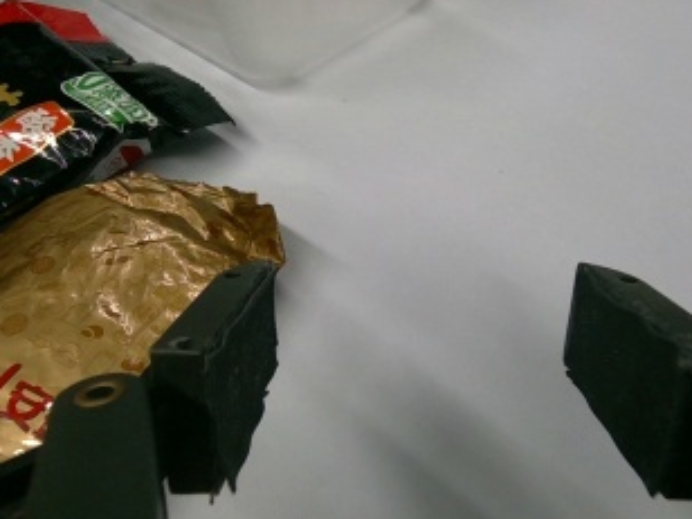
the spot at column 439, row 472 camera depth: 12.3 cm
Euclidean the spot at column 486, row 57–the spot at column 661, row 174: 10.3 cm
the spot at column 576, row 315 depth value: 9.1 cm
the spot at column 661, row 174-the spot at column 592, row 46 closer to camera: The spot at column 661, row 174
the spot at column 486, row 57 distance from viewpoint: 23.6 cm
